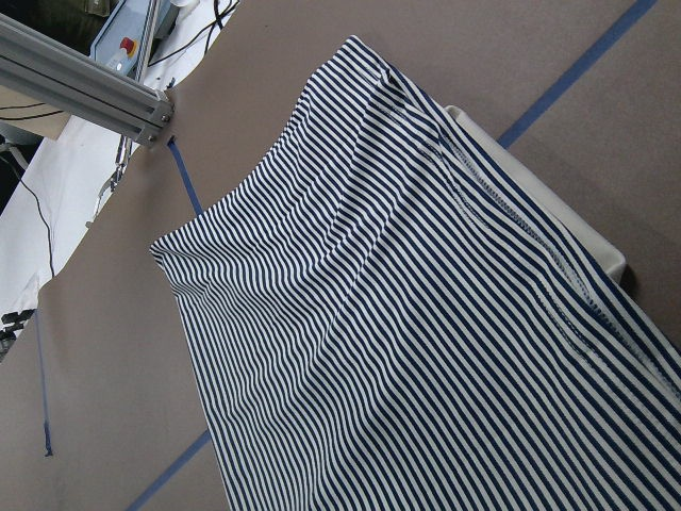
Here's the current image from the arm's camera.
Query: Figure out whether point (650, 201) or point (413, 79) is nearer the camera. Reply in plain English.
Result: Between point (650, 201) and point (413, 79), the nearer to the camera turns out to be point (650, 201).
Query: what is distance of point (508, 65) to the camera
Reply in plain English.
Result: The range from the camera to point (508, 65) is 33 centimetres.
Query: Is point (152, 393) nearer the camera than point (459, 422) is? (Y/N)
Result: N.
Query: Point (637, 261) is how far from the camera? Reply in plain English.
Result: The camera sees point (637, 261) at a depth of 26 centimetres.
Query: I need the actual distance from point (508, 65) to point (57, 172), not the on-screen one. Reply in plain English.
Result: Taking depth into account, point (508, 65) and point (57, 172) are 117 centimetres apart.
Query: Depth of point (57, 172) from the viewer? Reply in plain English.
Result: The camera depth at point (57, 172) is 119 centimetres.
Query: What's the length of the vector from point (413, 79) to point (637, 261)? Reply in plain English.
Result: The Euclidean distance from point (413, 79) to point (637, 261) measures 22 centimetres.
